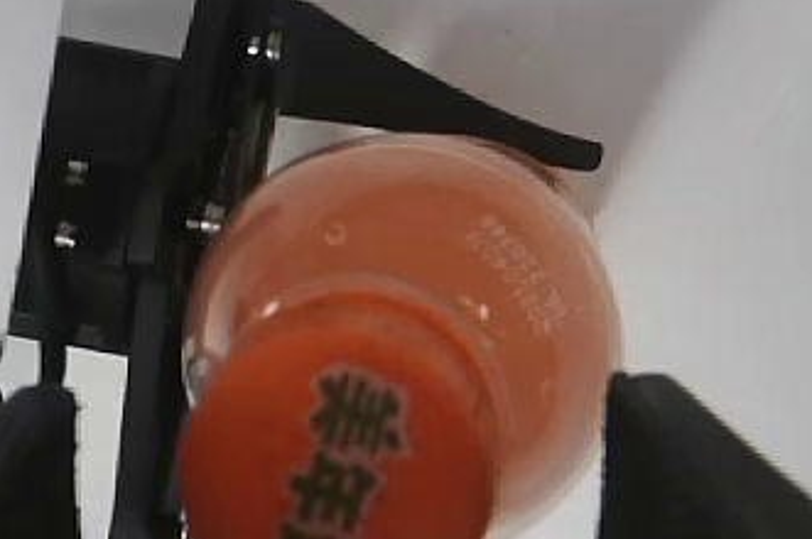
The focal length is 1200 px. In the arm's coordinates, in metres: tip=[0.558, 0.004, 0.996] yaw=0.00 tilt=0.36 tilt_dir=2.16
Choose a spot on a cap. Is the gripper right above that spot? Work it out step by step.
Cap: at (339, 493)
Spot straight below the gripper: (342, 471)
Error right in the picture: about 0.002 m
Error up in the picture: about 0.002 m
Picture right, in the arm's axes = (cos(yaw), sin(yaw)) = (cos(0.00), sin(0.00)) = (1.000, 0.000)
Picture up, in the arm's axes = (-sin(yaw), cos(yaw)) = (0.000, 1.000)
Move = error right * picture right + error up * picture up = 0.002 * (1.000, 0.000) + 0.002 * (0.000, 1.000) = (0.002, 0.002) m
New position = tip + move = (0.558, 0.004) + (0.002, 0.002) = (0.560, 0.006) m
Length of the move = sqrt(0.002^2 + 0.002^2) = 0.003 m
Lined up (within 0.02 m)? 0.003 < 0.02, so yes
